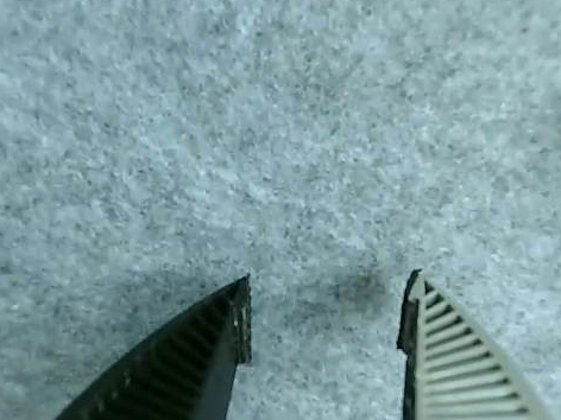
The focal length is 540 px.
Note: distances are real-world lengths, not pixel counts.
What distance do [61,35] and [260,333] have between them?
0.269 feet

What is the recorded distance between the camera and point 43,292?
0.433 feet

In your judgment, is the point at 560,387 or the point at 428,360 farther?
the point at 560,387

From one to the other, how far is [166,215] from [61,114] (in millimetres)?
31

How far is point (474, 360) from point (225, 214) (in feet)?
0.200

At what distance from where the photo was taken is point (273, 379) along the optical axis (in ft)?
0.463

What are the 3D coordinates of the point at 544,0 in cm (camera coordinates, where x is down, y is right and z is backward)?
(-4.1, 5.2, -10.6)

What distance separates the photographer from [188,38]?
109 mm

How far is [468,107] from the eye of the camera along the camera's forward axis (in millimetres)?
114

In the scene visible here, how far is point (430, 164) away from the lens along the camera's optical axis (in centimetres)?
11.9

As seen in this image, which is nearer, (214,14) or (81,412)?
(81,412)

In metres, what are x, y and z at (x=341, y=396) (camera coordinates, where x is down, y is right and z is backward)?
(0.050, 0.016, -0.143)

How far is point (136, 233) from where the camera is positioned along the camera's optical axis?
0.413ft

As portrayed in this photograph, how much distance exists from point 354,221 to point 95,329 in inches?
2.78

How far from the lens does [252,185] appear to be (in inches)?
4.76

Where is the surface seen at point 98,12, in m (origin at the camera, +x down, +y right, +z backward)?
(-0.039, -0.036, -0.108)

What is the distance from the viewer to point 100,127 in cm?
11.6

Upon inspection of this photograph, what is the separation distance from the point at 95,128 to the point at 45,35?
0.021 m

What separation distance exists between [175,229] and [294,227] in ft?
0.091

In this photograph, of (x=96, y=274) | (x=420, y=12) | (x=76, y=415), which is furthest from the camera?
(x=96, y=274)

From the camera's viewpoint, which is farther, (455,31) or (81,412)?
(455,31)

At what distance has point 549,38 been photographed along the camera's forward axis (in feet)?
0.356

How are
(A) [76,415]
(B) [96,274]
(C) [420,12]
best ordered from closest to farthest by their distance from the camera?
(A) [76,415], (C) [420,12], (B) [96,274]
